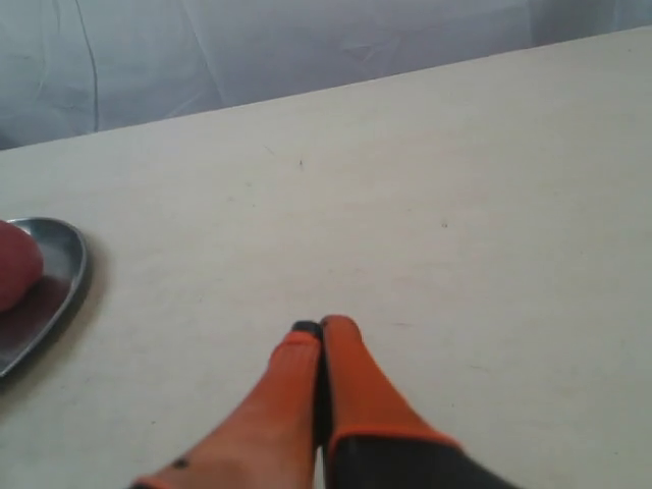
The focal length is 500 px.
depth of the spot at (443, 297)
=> 33.4 cm
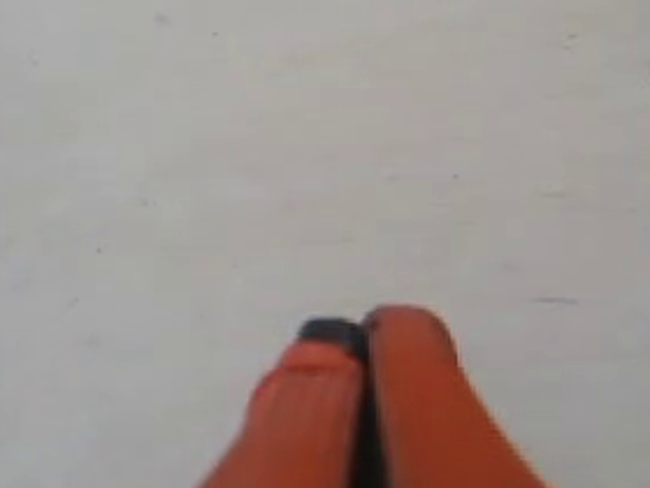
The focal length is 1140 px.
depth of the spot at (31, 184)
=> 41.7 cm
